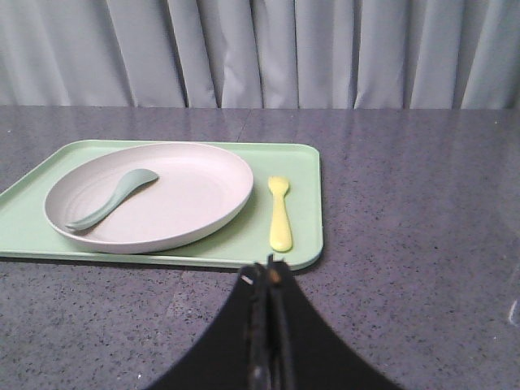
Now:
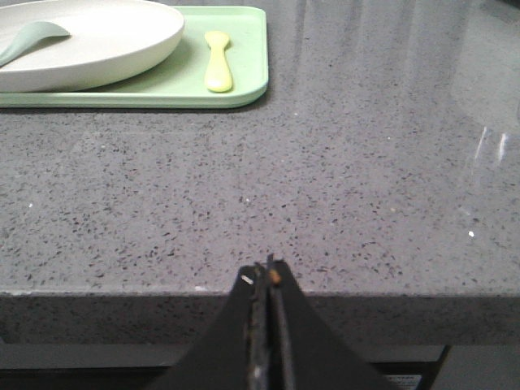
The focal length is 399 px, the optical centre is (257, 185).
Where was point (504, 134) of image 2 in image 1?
out of view
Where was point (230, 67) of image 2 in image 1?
[290, 219]
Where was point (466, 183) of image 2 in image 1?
[495, 378]
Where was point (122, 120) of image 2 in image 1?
[203, 280]
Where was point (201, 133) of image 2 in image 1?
hidden
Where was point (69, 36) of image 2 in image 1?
[157, 178]
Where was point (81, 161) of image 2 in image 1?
[174, 328]
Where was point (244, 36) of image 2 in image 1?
[301, 178]
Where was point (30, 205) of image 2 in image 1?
[138, 376]
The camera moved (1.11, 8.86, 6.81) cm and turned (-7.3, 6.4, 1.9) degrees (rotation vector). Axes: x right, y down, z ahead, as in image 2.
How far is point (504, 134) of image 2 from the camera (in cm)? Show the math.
In image 1: out of view, so can't triangulate
Estimated depth ≈ 27.2 cm
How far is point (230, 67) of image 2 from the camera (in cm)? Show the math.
In image 1: (290, 219)
Lens distortion: small
Corrected for the turn = (290, 219) rotated by (7.3, -6.4, -1.9) degrees = (246, 168)
Disparity in y = 168 − 67 = 101 px
Pixels from centre = 168 − 185 = -17 px
Depth = (focal length × move down − pixels from centre × move ahead) ÷ disparity = (399 × 8.86 − (-17) × 6.81) ÷ 101 = (3535.14 − (-115.77)) ÷ 101 = 3650.91 ÷ 101 = 36.1 cm
